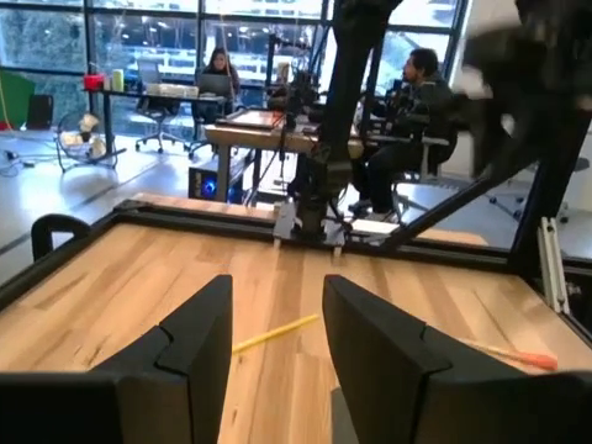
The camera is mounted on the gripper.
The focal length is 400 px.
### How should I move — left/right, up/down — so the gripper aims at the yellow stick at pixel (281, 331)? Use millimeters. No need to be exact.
Right by 35 mm, then down by 234 mm

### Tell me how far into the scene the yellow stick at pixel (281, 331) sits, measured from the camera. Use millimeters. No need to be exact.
Roughly 493 mm

